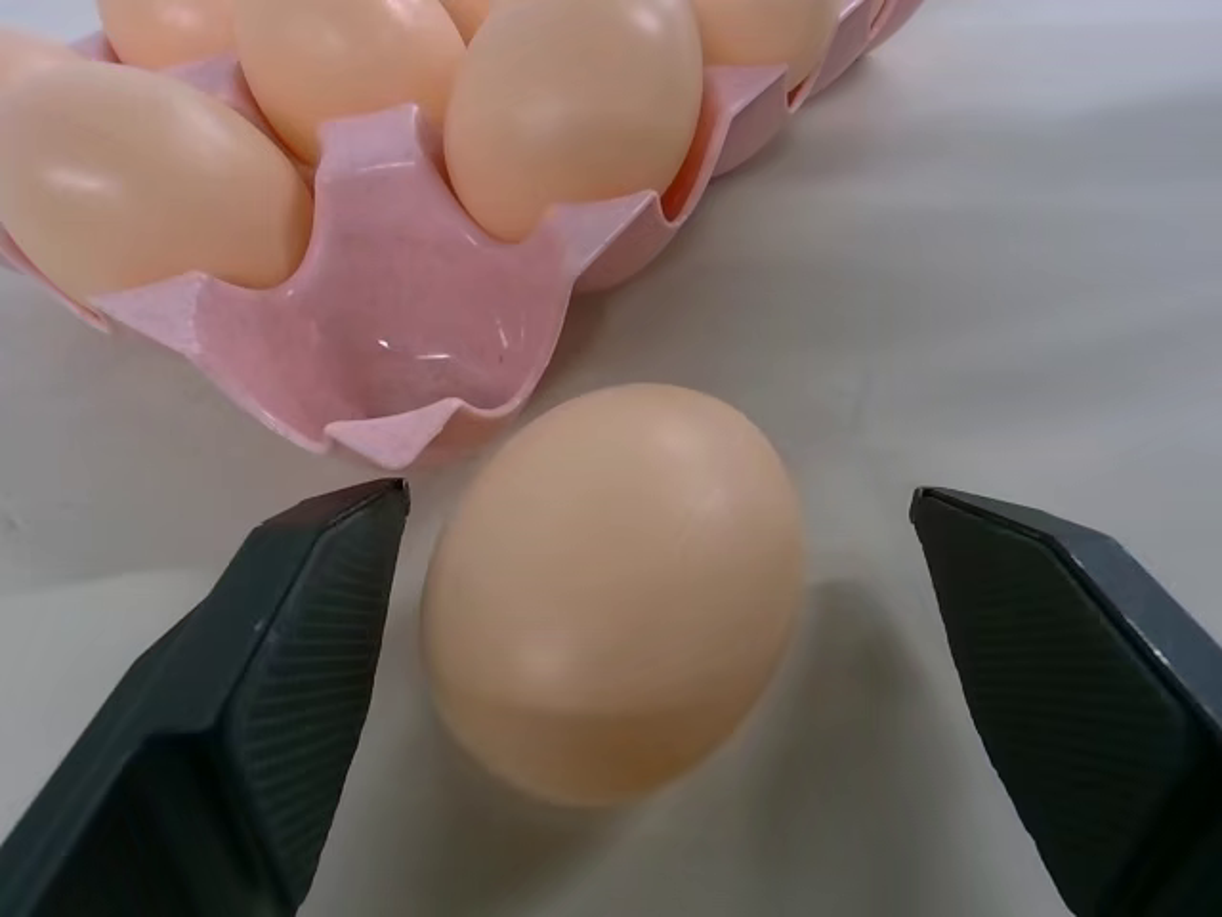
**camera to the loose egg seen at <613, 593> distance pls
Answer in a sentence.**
The scene depth at the loose egg seen at <613, 593> is 7.4 centimetres.

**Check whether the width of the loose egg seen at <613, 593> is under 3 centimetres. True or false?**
false

